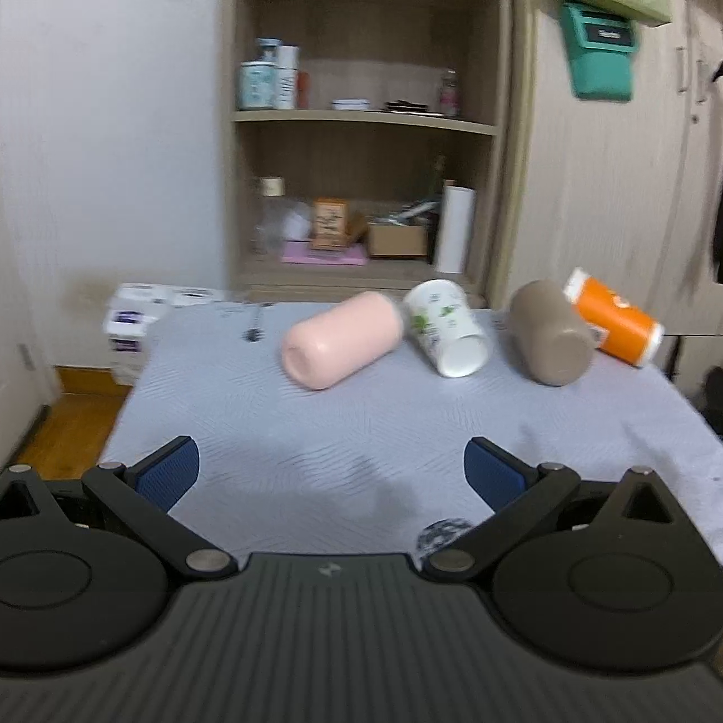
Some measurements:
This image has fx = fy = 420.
If every pixel's x were replaced by width minus x, which side would the taupe plastic cup at (555, 342) land on, right or left?
Left

If the smooth pink plastic cup at (336, 342) were turned to face away from the taupe plastic cup at (555, 342), which way would it face in the image, right or left?
Left

A vertical partition drawn in the image halfway between the smooth pink plastic cup at (336, 342) and the orange-sleeved paper cup at (626, 332) splits the picture in two. Which part holds the smooth pink plastic cup at (336, 342): right or left?
Left

